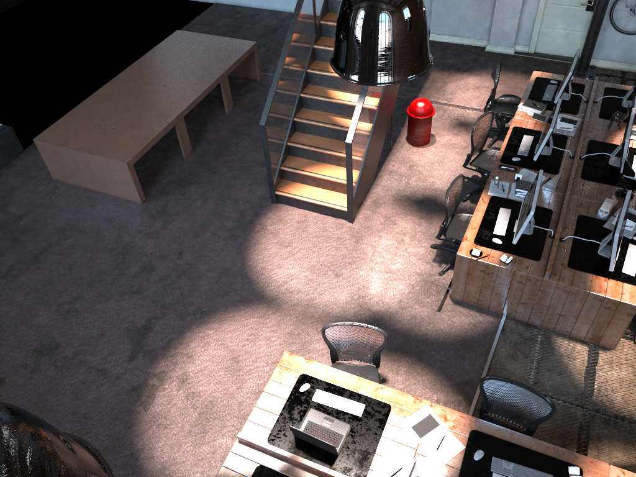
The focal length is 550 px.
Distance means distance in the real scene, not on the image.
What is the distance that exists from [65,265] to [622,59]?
945 centimetres

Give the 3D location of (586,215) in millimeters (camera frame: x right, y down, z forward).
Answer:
(2946, -256, 6054)

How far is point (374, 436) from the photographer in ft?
14.5

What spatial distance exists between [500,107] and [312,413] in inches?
222

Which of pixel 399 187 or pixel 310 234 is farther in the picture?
pixel 399 187

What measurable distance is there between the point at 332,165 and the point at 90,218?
341cm

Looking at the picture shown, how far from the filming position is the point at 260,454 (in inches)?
172

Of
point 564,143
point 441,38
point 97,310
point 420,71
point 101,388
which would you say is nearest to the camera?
point 420,71

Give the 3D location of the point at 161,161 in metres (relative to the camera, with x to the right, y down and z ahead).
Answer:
(-2.41, -1.18, 8.47)

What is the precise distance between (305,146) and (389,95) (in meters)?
1.33

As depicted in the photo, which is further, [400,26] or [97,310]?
[97,310]

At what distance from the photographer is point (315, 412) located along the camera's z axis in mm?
4574

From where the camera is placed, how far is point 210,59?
9155mm

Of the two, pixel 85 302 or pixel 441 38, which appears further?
pixel 441 38

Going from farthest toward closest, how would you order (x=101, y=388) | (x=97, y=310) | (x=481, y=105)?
(x=481, y=105)
(x=97, y=310)
(x=101, y=388)

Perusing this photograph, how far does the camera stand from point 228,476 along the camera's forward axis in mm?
4266

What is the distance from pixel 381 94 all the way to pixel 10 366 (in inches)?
212

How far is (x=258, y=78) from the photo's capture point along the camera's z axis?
9.94m

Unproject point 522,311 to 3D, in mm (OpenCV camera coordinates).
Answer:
(2187, 782, 5904)

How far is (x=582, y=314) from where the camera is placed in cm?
555

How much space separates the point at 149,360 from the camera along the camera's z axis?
592 centimetres

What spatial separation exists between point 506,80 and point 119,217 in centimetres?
676

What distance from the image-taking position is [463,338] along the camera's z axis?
5.88 metres
